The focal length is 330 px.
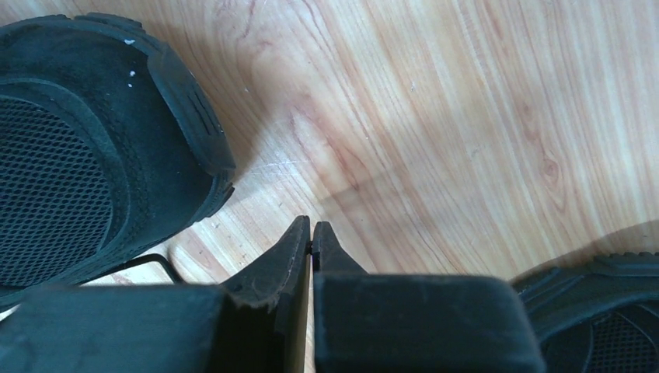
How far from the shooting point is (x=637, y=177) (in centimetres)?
13.5

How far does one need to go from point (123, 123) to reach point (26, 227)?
0.05 meters

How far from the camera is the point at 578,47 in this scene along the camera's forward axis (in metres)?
0.12

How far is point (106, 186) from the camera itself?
0.10m

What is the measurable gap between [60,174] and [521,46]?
156 mm

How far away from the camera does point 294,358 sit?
3.02 inches

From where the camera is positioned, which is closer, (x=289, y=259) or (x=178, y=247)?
(x=289, y=259)

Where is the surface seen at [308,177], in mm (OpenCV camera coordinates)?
(-8, -3, 156)

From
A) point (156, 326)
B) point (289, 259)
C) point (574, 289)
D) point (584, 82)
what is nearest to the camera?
point (156, 326)

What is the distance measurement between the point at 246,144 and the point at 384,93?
6.5 cm

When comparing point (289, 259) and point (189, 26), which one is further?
point (189, 26)

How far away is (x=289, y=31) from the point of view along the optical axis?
0.13 m

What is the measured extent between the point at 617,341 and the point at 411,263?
83mm

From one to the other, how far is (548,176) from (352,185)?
0.08 m

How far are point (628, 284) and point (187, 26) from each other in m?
0.20

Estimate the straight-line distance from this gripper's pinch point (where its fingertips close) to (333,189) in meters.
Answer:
0.02

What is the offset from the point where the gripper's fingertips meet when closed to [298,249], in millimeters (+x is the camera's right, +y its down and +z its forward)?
(-3, 2, -45)

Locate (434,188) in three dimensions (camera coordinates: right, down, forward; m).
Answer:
(0.049, 0.002, 0.150)

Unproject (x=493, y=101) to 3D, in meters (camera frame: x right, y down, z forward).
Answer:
(0.065, -0.033, 0.129)

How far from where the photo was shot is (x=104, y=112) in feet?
0.29

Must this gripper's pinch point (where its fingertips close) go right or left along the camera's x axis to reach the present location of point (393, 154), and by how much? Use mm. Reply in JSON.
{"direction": "right", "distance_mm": 35}

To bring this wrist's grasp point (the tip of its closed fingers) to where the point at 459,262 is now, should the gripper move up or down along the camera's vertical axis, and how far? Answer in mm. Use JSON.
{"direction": "down", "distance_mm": 21}

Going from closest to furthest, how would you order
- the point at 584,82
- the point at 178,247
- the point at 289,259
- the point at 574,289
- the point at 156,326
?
1. the point at 156,326
2. the point at 289,259
3. the point at 584,82
4. the point at 574,289
5. the point at 178,247

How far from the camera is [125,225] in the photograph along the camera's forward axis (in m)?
0.10

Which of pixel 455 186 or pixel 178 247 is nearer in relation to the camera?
pixel 455 186

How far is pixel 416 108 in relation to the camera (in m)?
0.14

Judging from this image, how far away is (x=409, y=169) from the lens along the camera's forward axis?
147 millimetres
